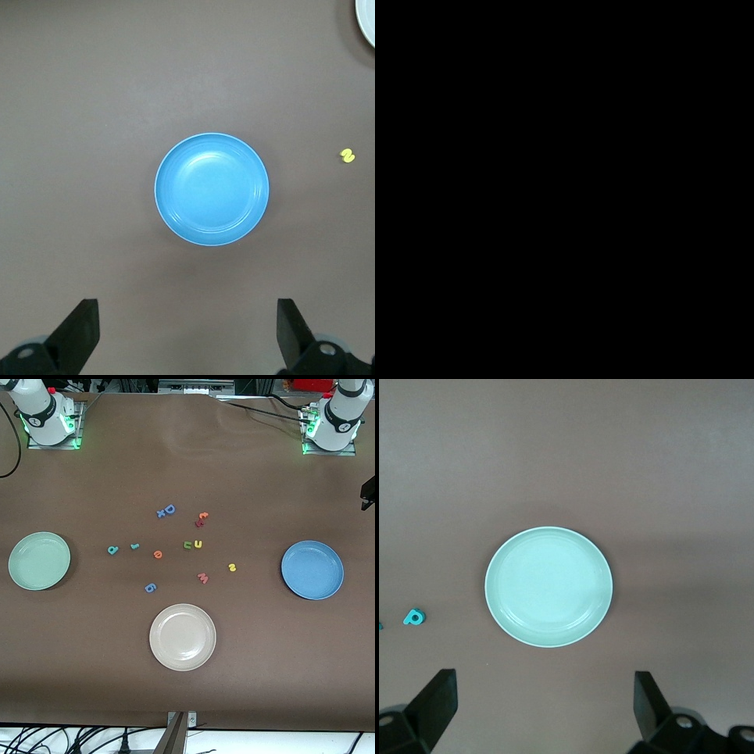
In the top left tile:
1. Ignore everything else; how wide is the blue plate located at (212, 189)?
My estimate is 0.198 m.
